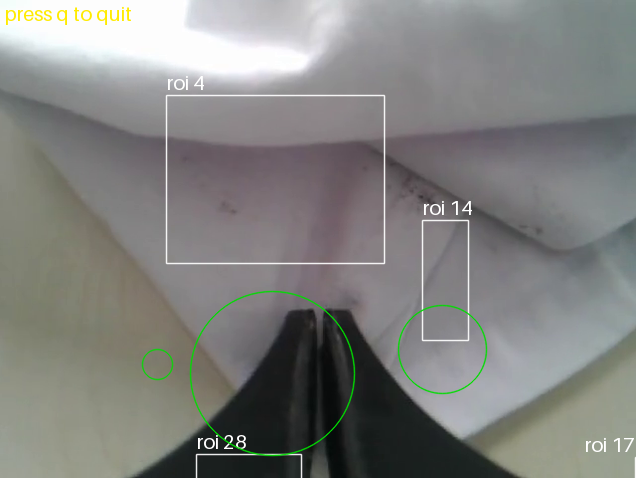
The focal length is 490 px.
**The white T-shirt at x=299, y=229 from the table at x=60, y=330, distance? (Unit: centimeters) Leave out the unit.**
6.6

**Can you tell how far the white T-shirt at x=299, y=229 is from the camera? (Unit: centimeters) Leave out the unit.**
12.4

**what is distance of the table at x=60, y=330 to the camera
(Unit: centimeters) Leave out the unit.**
12.5

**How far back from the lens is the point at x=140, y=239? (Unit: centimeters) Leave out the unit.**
12.6

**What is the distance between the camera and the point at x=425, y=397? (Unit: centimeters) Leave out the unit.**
11.5

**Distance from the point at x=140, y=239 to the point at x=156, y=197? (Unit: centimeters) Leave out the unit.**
1.1

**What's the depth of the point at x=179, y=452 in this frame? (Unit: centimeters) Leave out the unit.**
6.3

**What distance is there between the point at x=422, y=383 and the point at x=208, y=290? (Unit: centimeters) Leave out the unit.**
5.6

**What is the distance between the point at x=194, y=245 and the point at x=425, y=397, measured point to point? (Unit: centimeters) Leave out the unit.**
6.7

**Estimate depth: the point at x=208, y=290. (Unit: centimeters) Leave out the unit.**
12.2

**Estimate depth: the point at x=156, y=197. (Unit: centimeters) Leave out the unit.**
12.7

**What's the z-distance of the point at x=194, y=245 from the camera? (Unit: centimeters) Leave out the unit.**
12.4

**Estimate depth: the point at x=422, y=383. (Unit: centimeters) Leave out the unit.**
11.5

